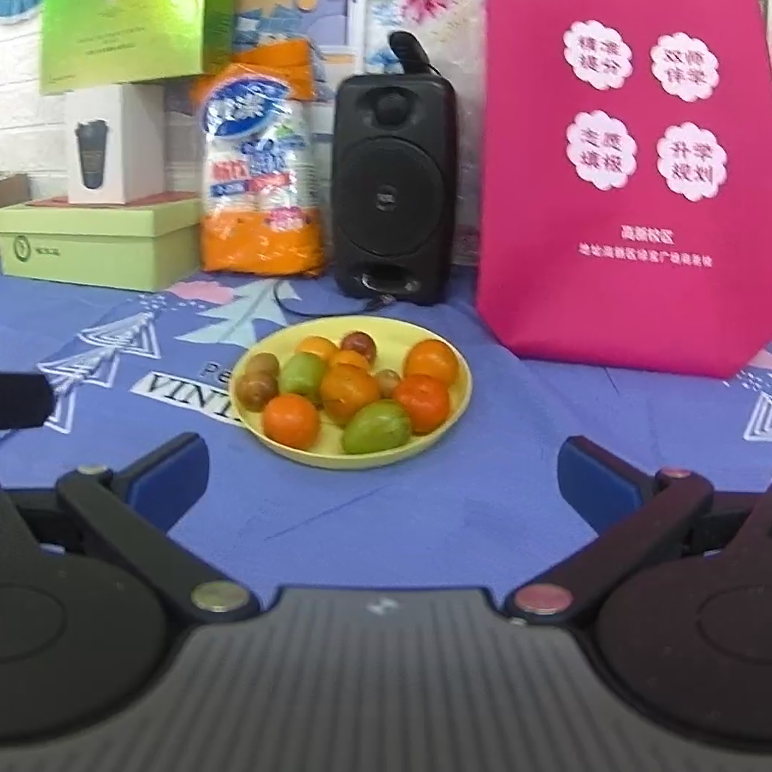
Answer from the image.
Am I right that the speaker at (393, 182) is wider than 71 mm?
yes
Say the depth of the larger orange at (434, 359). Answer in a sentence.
Its depth is about 409 mm.
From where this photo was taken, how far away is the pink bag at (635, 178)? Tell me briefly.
448 mm from the camera.
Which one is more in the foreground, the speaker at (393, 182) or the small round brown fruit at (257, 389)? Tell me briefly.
The small round brown fruit.
